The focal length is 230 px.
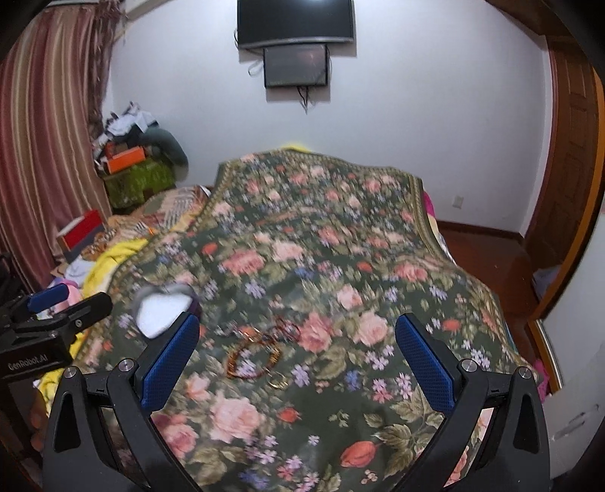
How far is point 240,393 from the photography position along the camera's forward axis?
0.211 meters

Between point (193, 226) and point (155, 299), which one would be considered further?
point (193, 226)

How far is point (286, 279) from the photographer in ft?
1.071

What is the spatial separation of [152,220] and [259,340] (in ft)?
3.151

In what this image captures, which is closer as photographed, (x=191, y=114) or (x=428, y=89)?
(x=428, y=89)

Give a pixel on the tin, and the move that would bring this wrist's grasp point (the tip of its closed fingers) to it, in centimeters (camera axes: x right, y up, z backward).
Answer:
(163,309), offset (-17.8, -4.2, -14.2)

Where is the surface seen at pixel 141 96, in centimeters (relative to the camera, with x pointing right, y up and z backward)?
(-127.1, 128.0, -130.8)

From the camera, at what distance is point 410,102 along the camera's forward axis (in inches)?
44.84

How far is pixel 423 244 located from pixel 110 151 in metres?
1.910

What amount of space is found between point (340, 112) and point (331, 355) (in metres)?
1.462

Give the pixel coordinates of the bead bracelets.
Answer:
(255, 354)

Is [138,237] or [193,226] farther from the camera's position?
[138,237]

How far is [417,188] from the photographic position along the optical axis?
0.759 m

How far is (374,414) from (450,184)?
1.750 m

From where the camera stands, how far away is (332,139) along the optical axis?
55.24 inches

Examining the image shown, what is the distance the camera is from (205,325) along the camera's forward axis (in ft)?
0.944

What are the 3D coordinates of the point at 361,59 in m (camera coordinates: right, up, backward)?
(0.413, 1.179, -1.042)

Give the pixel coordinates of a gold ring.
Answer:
(276,379)

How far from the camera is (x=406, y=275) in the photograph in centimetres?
30.9

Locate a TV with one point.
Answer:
[295,21]

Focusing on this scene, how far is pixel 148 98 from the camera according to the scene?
51.96 inches
